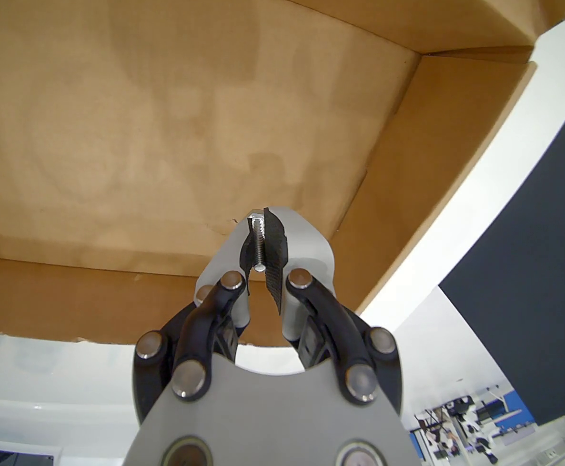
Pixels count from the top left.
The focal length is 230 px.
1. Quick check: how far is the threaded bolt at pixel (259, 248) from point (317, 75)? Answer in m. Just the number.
0.100
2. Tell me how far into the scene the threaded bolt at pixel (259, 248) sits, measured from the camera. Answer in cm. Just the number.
12.4
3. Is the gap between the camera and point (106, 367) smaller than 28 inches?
Yep.
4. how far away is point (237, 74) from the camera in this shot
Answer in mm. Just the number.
115
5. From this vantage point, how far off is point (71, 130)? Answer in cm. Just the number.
12.0
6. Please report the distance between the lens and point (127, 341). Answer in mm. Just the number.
152
